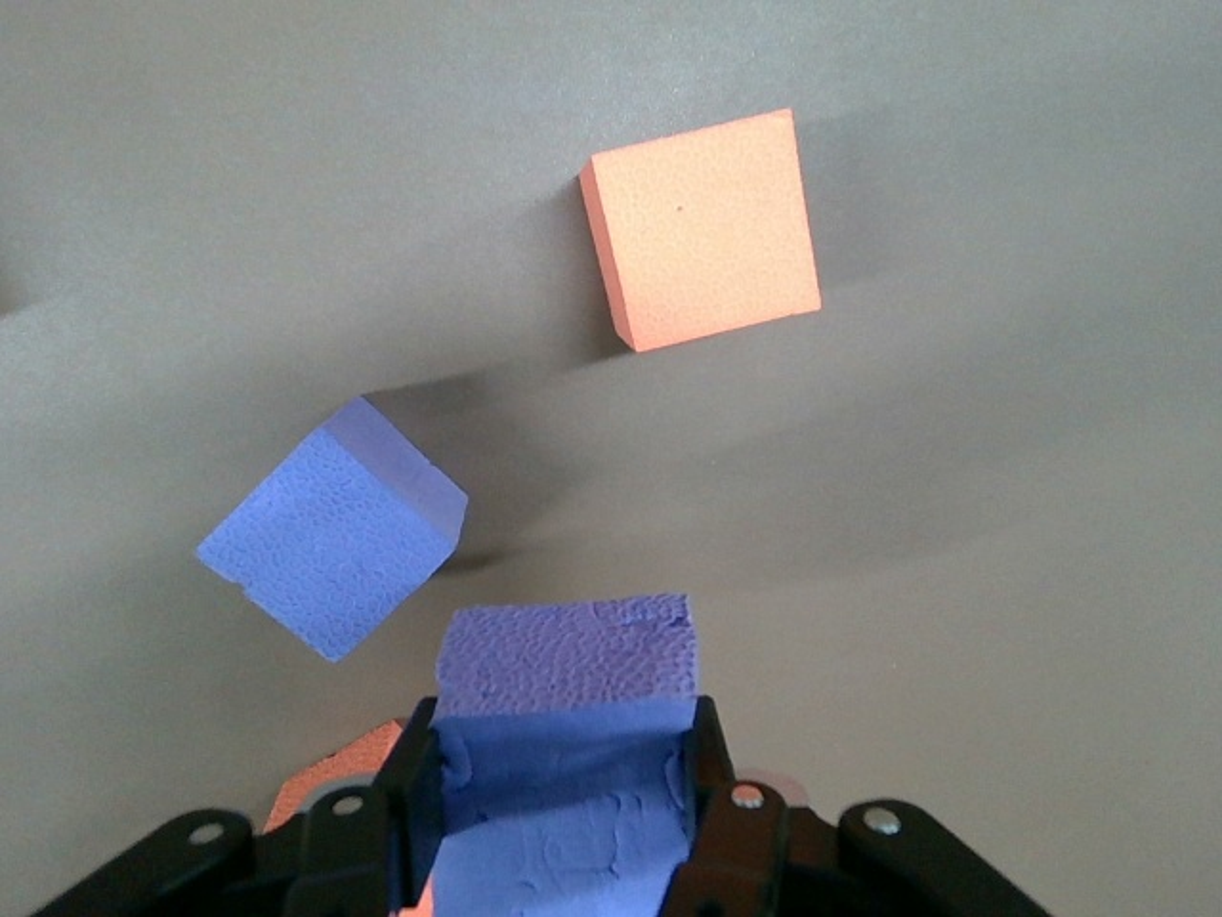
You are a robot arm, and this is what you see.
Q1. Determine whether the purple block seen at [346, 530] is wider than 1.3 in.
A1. Yes.

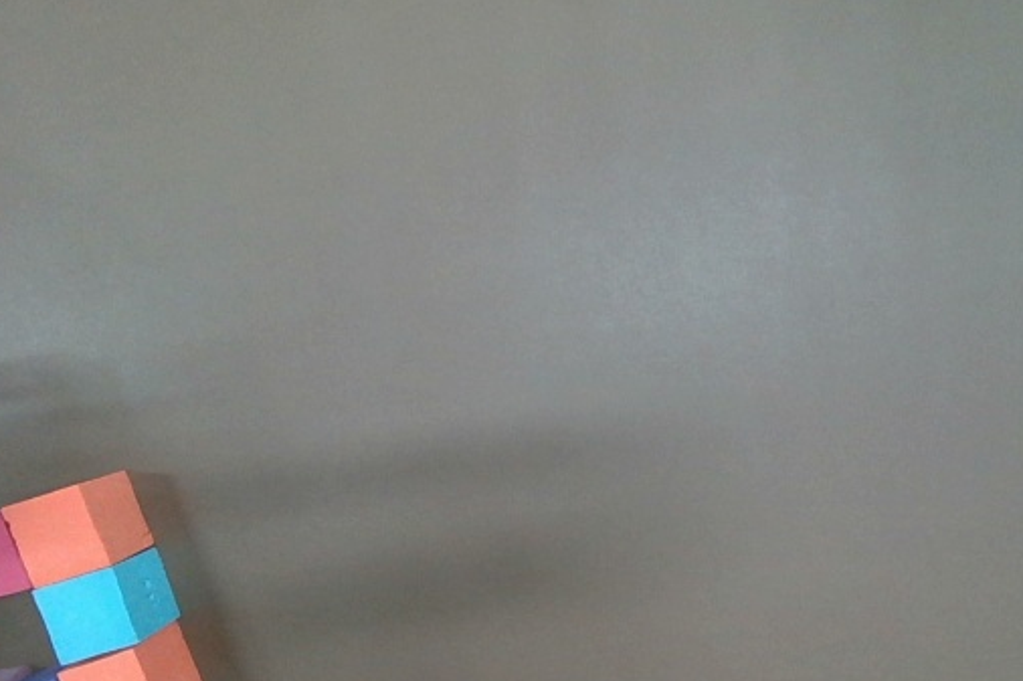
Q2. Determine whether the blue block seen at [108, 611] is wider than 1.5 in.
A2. Yes.

